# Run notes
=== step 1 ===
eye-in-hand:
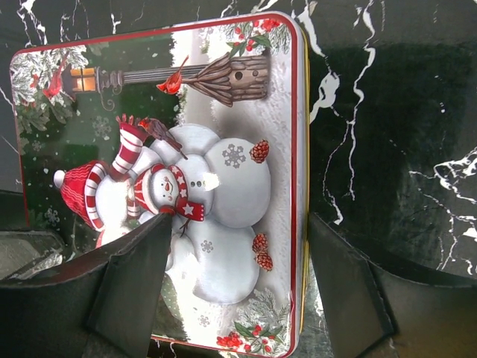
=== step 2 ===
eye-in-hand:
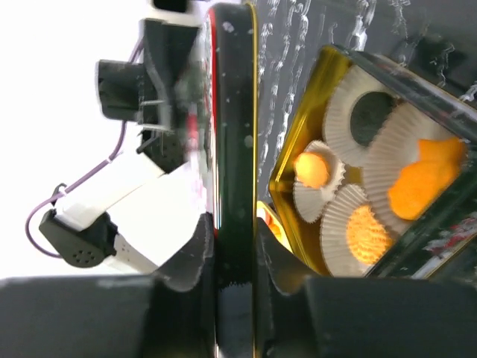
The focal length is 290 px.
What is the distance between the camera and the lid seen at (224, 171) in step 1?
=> Its depth is about 13.8 cm.
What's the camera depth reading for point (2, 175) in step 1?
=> Looks like 27.3 cm.
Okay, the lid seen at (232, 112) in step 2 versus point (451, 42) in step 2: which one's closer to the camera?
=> The lid seen at (232, 112) in step 2.
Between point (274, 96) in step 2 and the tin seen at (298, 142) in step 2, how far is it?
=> My estimate is 18.7 cm.
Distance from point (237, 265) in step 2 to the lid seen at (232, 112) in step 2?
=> I get 5.6 cm.
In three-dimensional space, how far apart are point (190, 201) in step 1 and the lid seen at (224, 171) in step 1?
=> Looks like 2.4 cm.
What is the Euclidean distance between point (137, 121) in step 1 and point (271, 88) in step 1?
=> About 7.0 cm, straight-line.
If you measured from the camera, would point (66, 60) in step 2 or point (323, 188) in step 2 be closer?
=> Point (323, 188) in step 2 is the nearer one.
